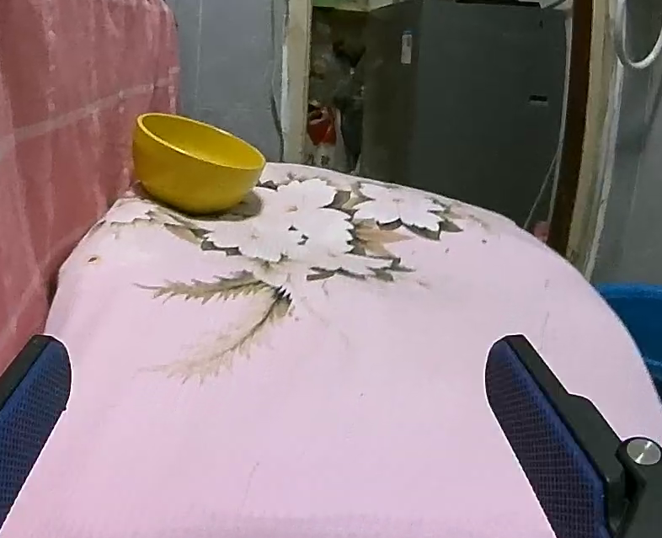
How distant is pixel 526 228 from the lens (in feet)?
4.901

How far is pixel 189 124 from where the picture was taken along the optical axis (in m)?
0.552

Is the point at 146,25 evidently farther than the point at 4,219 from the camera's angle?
Yes

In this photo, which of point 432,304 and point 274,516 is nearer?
point 274,516

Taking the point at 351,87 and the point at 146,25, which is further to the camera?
the point at 351,87

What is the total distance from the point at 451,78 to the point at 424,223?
3.053 feet

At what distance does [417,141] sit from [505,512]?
126.5 centimetres

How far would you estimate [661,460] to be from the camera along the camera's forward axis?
71 millimetres

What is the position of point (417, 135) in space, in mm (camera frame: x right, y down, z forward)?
(240, -357, 1368)

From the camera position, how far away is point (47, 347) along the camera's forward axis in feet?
0.329

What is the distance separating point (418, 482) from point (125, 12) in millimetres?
524

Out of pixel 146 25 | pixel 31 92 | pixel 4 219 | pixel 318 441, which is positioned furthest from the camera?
pixel 146 25

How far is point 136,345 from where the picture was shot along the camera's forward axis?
28.6 centimetres

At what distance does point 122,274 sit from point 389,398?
200 millimetres

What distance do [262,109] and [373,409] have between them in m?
0.784

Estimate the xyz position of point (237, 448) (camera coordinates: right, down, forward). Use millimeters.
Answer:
(-41, 84, 226)

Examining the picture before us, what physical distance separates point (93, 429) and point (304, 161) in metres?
0.830

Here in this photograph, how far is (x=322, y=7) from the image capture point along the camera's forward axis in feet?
6.148

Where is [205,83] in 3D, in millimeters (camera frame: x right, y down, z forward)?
(-232, -343, 898)

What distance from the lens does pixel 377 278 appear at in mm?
424

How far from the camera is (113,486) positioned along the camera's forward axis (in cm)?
19.4

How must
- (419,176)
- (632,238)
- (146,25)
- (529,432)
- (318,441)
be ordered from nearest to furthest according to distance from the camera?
(529,432)
(318,441)
(146,25)
(632,238)
(419,176)

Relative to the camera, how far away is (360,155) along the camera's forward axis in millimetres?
1885
